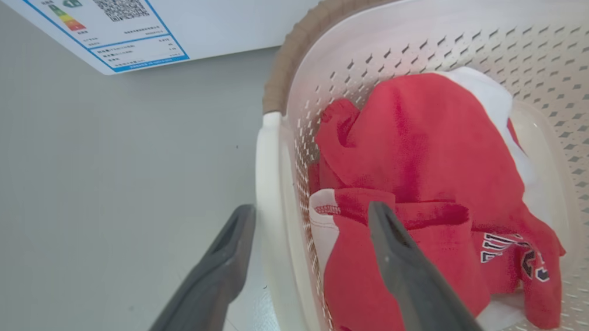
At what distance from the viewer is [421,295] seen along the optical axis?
0.205ft

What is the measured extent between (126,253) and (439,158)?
0.27 m

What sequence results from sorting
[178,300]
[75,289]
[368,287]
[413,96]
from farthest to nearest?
[75,289], [413,96], [368,287], [178,300]

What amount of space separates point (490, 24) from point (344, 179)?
133 millimetres

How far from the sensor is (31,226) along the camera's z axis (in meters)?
0.28

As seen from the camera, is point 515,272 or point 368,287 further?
point 515,272

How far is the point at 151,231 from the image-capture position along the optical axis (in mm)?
265

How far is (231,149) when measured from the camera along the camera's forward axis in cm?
27.0

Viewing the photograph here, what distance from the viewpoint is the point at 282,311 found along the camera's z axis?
0.344ft

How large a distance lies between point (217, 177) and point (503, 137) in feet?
0.77

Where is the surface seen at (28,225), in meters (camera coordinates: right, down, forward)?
(-0.252, 0.057, 0.276)

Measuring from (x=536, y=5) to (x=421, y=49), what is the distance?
0.228 feet

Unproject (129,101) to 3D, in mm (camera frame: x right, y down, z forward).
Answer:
(-159, -62, 284)

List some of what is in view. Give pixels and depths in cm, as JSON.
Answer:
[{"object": "basket wall", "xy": [586, 85], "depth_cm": 19.5}, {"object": "garment", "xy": [428, 143], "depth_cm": 17.5}]

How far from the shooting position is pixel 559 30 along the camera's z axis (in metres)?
0.17

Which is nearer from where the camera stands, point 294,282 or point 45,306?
point 294,282

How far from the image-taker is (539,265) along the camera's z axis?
0.583ft

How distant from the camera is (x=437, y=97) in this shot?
0.595 ft
